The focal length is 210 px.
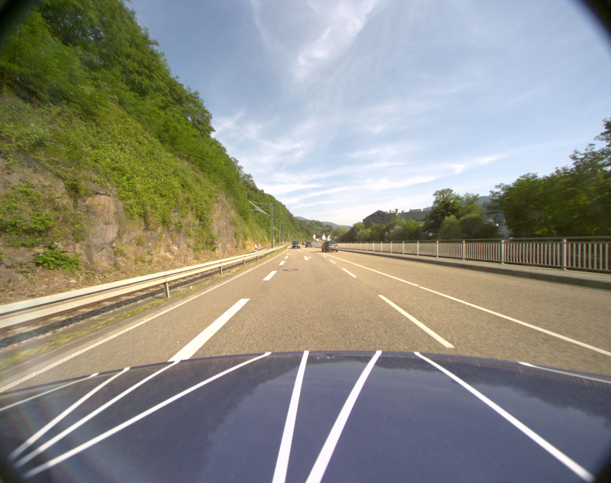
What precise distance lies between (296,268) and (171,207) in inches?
488

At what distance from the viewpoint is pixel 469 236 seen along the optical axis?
125 feet

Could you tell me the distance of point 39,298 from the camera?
25.4 ft

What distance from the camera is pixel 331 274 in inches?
425

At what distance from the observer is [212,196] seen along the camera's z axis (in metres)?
29.0

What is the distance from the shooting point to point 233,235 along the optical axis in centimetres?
3524

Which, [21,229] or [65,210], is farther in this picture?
[65,210]

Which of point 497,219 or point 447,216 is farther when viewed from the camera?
point 447,216

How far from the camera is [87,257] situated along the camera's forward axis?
10.3 metres

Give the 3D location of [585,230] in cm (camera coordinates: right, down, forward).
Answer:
(3630, -170, 2789)

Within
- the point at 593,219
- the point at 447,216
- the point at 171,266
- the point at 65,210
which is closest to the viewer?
the point at 65,210

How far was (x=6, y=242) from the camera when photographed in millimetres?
7657

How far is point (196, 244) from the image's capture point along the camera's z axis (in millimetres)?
22688

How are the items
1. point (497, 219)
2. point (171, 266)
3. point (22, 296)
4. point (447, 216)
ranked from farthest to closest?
point (447, 216) → point (497, 219) → point (171, 266) → point (22, 296)

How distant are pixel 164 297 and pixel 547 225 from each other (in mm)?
46283

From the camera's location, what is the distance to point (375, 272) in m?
11.1

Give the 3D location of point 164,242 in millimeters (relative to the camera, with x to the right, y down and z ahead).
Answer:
(-11104, -147, 16771)

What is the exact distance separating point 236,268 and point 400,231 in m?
57.9

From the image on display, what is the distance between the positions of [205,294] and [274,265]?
27.2 feet

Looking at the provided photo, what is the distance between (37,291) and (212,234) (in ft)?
55.0

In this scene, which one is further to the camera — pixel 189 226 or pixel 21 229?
pixel 189 226

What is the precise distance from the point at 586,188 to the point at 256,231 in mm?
65653

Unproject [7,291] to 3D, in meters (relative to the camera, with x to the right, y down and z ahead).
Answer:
(-10.19, 1.63, 7.31)
